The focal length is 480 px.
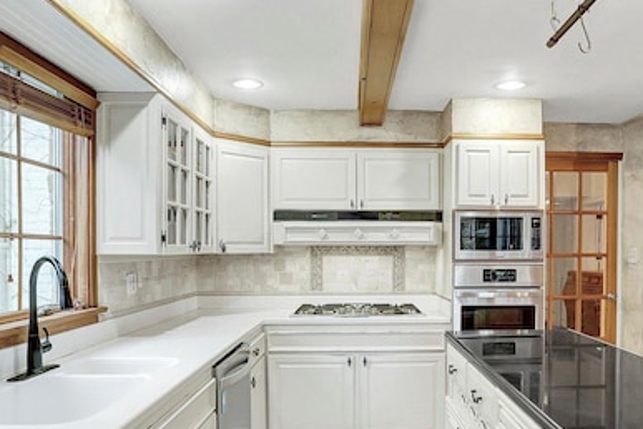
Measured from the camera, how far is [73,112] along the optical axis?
2.37 m

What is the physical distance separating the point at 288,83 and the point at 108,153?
1183 mm

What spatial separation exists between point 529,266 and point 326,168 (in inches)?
64.1

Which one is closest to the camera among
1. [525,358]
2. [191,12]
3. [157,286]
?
[525,358]

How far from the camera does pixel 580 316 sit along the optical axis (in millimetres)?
3815

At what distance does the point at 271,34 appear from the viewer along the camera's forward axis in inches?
96.7

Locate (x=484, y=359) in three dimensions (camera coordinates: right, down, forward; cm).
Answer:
(60, 53, 169)

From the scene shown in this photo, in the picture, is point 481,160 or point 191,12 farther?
point 481,160

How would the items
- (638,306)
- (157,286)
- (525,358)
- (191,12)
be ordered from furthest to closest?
(638,306)
(157,286)
(191,12)
(525,358)

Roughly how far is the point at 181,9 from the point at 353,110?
169 centimetres

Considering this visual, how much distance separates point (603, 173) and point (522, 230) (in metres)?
1.23

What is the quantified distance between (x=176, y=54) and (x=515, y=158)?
2.24m

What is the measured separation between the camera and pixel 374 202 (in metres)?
3.57

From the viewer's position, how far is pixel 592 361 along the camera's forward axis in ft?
5.20

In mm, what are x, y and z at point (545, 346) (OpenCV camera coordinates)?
(913, 537, 1850)

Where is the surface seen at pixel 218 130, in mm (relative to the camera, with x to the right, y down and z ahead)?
(-708, -582, 3543)

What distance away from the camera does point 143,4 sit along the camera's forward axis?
221cm

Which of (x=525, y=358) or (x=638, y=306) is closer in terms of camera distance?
(x=525, y=358)

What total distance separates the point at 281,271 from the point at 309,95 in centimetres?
136

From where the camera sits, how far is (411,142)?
364 cm

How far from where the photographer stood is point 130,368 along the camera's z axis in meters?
2.02

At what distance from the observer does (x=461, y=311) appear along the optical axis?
3.22 meters

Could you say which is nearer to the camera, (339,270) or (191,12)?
(191,12)
